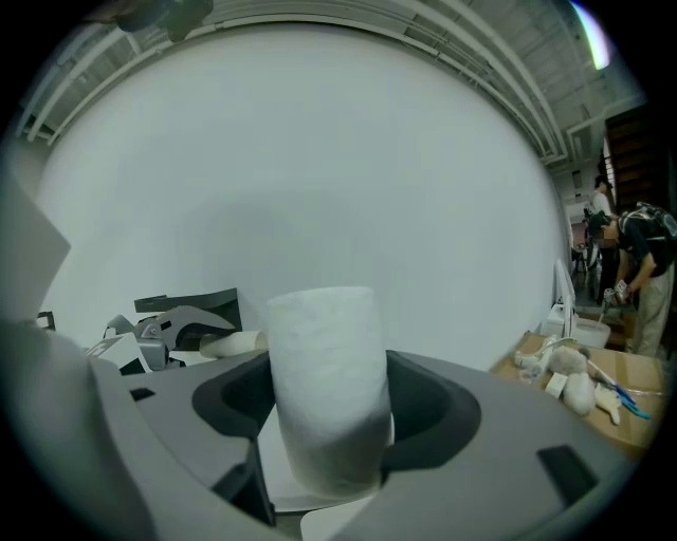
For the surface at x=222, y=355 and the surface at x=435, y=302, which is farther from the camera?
the surface at x=435, y=302
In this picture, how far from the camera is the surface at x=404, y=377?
about 7.8cm
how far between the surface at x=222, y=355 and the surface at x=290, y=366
about 18.9cm
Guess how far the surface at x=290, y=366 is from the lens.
about 8.2cm
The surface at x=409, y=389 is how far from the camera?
about 7.3cm
